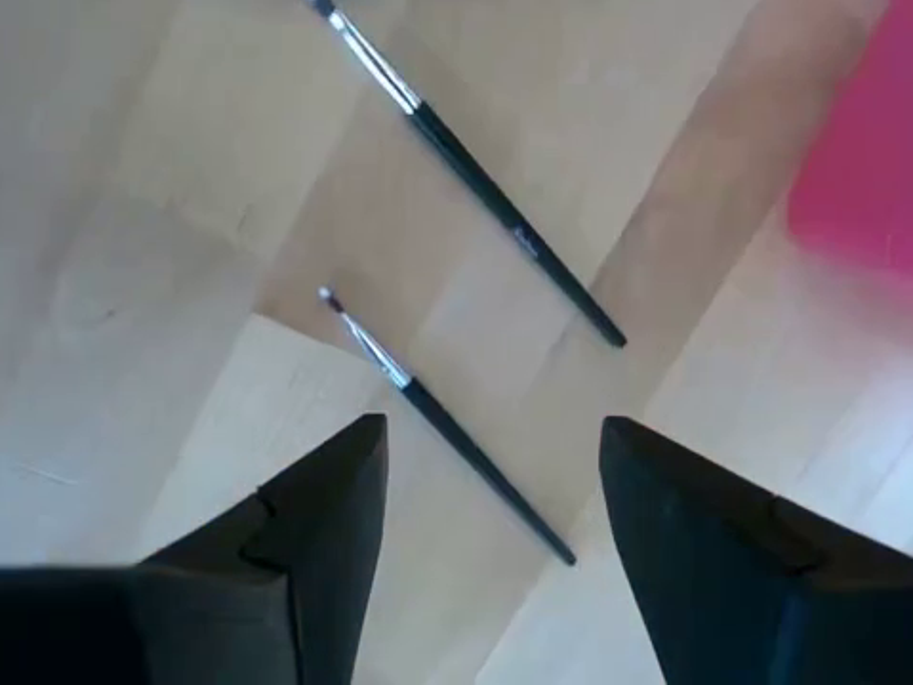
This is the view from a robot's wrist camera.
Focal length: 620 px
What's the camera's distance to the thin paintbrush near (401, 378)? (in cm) 19.4 cm
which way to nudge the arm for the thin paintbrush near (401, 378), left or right left
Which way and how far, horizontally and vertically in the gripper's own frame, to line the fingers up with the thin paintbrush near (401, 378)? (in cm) left by 2.4 cm; down by 2.5 cm
